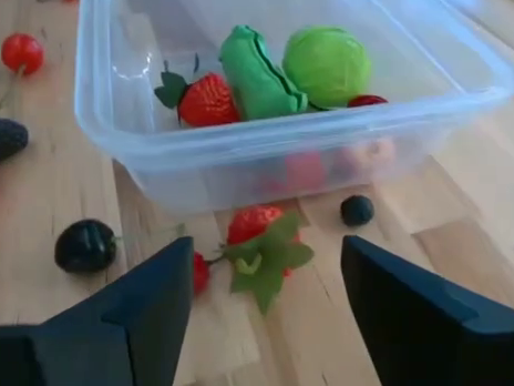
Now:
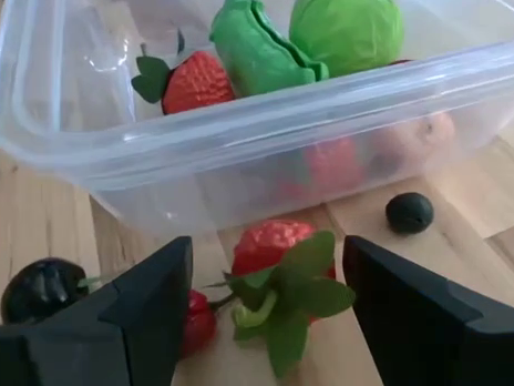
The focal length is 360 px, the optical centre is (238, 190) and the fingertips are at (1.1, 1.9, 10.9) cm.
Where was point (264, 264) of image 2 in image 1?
[251, 235]
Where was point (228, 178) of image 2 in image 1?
[229, 171]
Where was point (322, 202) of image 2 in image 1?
[295, 196]
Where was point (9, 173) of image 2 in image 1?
[49, 151]
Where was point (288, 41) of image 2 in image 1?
[280, 70]
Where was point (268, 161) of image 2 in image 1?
[258, 162]
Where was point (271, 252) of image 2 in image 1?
[257, 227]
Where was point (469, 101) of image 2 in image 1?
[406, 132]
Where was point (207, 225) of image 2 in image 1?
[208, 206]
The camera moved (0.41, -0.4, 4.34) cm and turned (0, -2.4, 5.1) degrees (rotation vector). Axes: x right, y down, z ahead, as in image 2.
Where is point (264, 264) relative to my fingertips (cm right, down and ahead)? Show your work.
Match in image 1: (251, 235)
Lens distortion: small
Corrected for the turn = (251, 235) rotated by (0, 2.4, -5.1) degrees = (270, 233)
Disparity in y = 233 - 264 = -31 px
Pixels from centre = 233 - 190 = 43 px
Depth = (focal length * move down - pixels from centre * move ahead) / disparity = (360 * (-0.4) - 43 * 4.34) / (-31) = (-144 - 186.62) / (-31) = -330.62 / (-31) = 10.7 cm
Right of the camera = (x - centre x) * depth / focal length = (264 - 238) * 10.7 / 360 = 0.8 cm
Down from the camera = (y - centre y) * depth / focal length = (264 - 190) * 10.7 / 360 = 2.2 cm
Offset = (right, down, depth) - fingertips = (0.8, 2.2, 10.7) - (1.1, 1.9, 10.9) = (-0.3, 0.3, -0.2) cm
Between the fingers? yes
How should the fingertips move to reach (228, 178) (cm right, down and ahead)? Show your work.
Match in image 1: (229, 171)
Lens distortion: small
Corrected for the turn = (229, 171) rotated by (0, 2.4, -5.1) degrees = (242, 171)
Disparity in x = 242 - 228 = 14 px
Pixels from centre = 242 - 238 = 4 px
Depth = (focal length * move right - pixels from centre * move ahead) / disparity = (360 * 0.41 - 4 * 4.34) / 14 = (147.6 - 17.36) / 14 = 130.24 / 14 = 9.3 cm
Right of the camera = (x - centre x) * depth / focal length = (228 - 238) * 9.3 / 360 = -0.3 cm
Down from the camera = (y - centre y) * depth / focal length = (178 - 190) * 9.3 / 360 = -0.3 cm
Offset = (right, down, depth) - fingertips = (-0.3, -0.3, 9.3) - (1.1, 1.9, 10.9) = (-1.4, -2.2, -1.6) cm
Between the fingers? no
